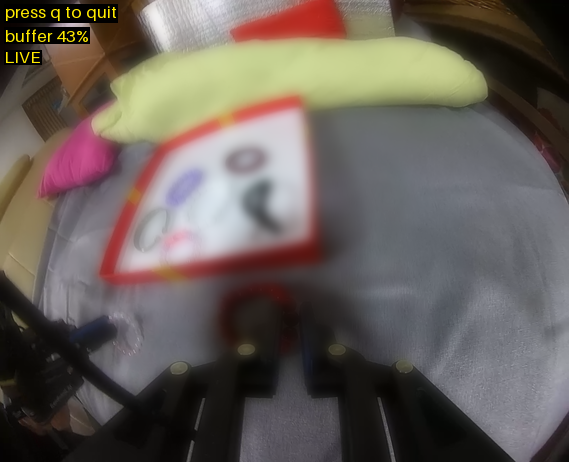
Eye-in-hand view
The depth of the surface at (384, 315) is 5.0 in.
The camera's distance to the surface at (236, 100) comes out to 11.6 in.
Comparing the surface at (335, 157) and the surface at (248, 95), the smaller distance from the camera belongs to the surface at (335, 157).
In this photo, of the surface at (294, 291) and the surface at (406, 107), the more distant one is the surface at (406, 107).
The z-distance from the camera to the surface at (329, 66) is 9.1 in.
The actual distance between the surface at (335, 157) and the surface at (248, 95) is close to 8.2 in.
